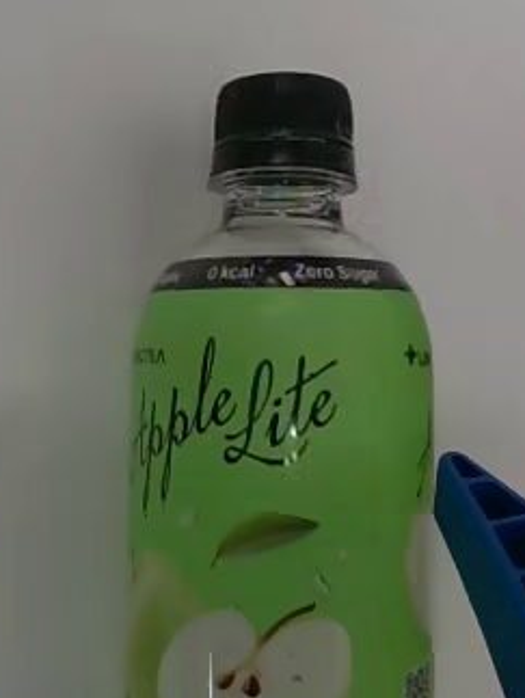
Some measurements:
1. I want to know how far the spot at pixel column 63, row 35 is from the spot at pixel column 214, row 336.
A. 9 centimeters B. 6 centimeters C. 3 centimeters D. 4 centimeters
A.
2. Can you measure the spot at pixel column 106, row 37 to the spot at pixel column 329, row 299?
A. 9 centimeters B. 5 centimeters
A.
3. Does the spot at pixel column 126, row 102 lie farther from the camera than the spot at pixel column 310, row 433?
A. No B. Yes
B.
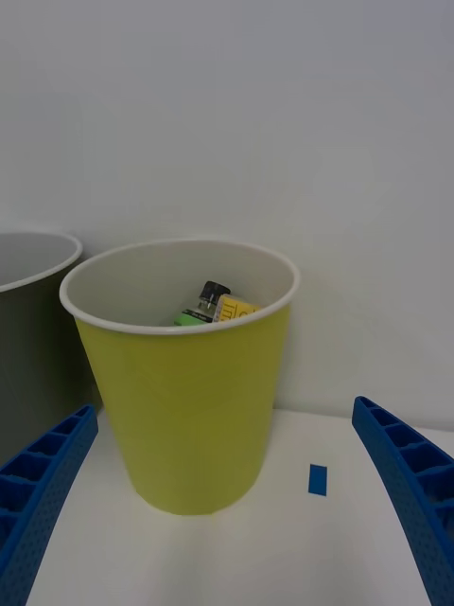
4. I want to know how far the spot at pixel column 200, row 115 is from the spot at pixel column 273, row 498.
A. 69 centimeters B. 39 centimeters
B.
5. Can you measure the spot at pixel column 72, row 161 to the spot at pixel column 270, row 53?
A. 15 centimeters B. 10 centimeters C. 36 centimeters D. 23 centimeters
D.
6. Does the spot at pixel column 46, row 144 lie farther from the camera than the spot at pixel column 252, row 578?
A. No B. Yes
B.
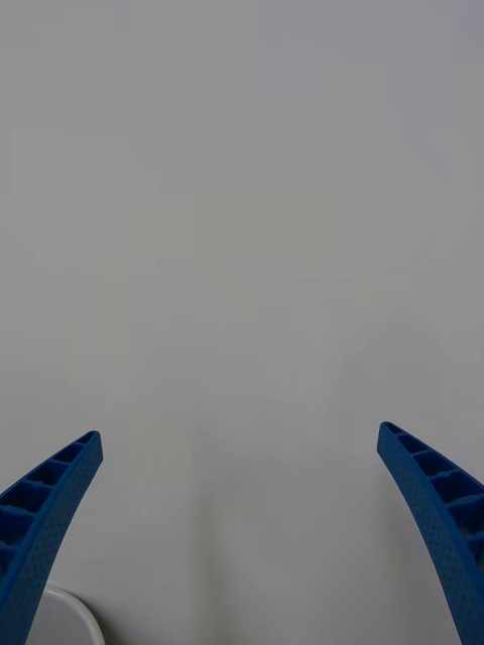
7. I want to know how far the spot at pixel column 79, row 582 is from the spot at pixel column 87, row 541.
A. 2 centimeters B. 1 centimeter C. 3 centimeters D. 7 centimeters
C.
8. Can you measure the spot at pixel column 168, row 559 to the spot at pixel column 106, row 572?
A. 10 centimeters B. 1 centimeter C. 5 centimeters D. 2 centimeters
C.
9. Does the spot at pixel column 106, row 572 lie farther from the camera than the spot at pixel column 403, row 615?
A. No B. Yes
B.
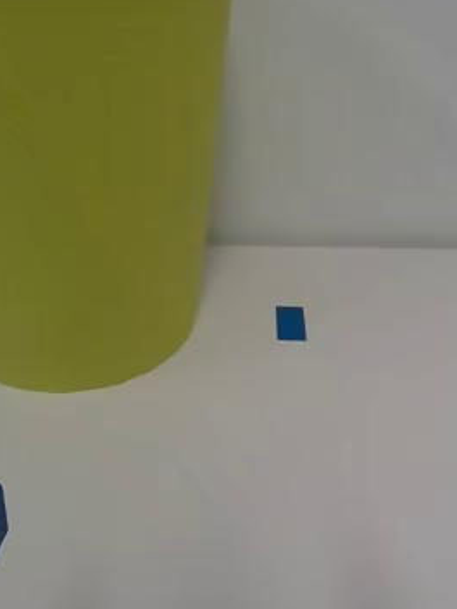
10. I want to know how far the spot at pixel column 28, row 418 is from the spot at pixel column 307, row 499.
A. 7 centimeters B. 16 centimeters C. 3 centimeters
B.
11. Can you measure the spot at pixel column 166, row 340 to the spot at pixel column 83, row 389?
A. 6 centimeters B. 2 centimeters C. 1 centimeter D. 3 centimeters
A.
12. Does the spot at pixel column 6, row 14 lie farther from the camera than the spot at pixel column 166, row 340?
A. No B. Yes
A.
